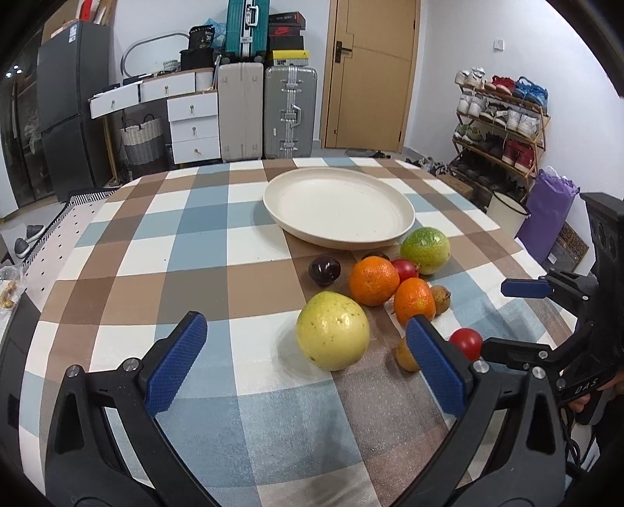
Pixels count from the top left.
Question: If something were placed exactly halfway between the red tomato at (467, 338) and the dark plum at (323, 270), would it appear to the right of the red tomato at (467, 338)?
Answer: no

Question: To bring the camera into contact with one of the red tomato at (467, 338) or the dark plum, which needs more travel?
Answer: the dark plum

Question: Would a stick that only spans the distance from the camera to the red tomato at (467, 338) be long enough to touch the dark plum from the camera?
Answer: no

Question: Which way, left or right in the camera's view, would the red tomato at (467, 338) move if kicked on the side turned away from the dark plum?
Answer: left

